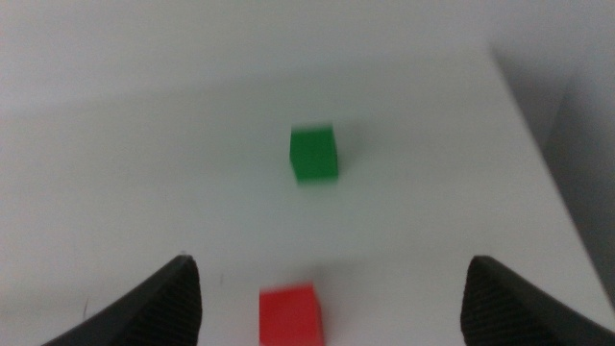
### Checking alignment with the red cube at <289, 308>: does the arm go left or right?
Left.

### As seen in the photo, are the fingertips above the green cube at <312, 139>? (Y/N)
N.

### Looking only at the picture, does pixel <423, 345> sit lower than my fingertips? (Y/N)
Y.

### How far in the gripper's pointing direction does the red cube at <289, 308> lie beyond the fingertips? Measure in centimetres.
20.6 cm.

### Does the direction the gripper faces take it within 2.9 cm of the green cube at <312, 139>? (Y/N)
N.

